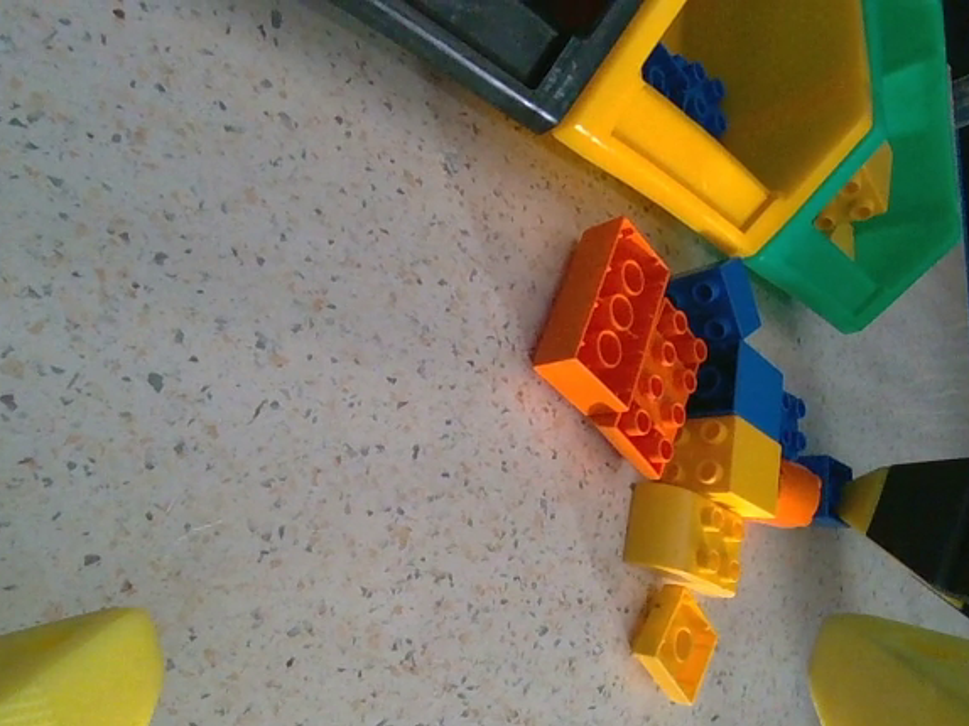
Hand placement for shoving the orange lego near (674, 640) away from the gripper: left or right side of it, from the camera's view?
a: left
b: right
a: left
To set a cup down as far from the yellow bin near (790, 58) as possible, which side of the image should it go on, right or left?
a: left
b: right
a: left
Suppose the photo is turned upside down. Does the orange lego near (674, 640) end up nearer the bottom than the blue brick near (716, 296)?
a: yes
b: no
b: no
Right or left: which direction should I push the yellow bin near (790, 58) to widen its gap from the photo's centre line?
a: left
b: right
b: right
